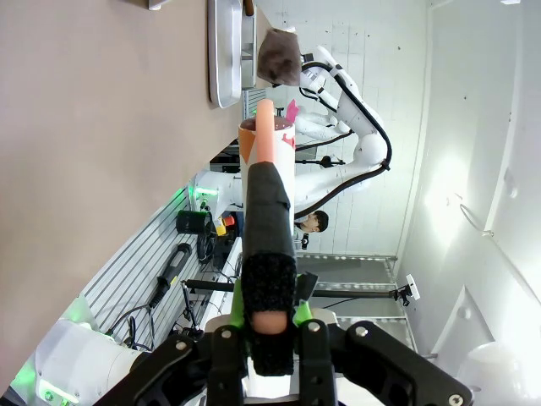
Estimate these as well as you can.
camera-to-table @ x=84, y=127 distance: 12.0 inches.
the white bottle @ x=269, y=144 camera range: 7.2 inches.
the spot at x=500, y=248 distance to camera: 79.0 inches.
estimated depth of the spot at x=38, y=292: 9.5 inches.
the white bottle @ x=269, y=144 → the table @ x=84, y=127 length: 10.4 inches.
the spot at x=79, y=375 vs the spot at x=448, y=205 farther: The spot at x=448, y=205.
